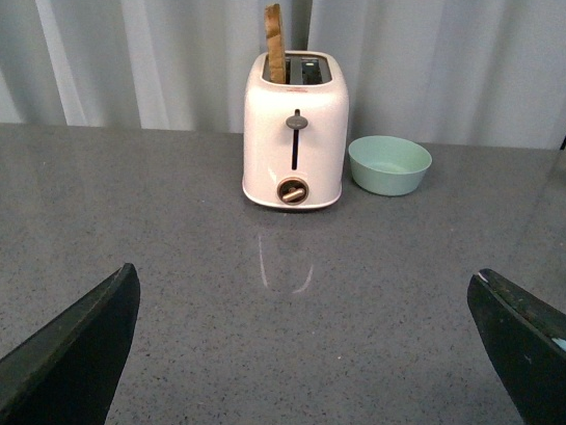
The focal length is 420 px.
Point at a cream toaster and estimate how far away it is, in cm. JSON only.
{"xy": [295, 121], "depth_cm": 45.4}
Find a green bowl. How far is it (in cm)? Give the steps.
Pixel: (394, 177)
Edge pixels: (351, 166), (429, 166)
Size in pixels = 429 - 351 = 78 px
Real size ≈ 11.3 cm
Depth = focal length × real size / size in pixels = 420 × 11.3 / 78 = 60.8 cm
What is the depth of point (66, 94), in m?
0.752
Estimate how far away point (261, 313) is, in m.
0.407
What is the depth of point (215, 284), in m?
0.440
